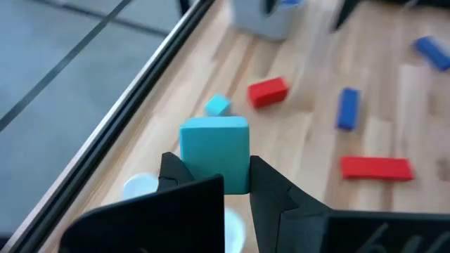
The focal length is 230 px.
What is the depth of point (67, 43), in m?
1.749
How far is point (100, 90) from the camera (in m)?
1.528
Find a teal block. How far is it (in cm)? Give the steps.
Position in the image: (214, 150)
Edges: (181, 155), (249, 155)
Span in pixels = 249 − 181 = 68 px
Physical span ≈ 2.9 cm
Distance from the camera = focal length × physical span ÷ span in pixels = 230 × 2.9 ÷ 68 = 9.8 cm
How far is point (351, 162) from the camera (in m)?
0.317
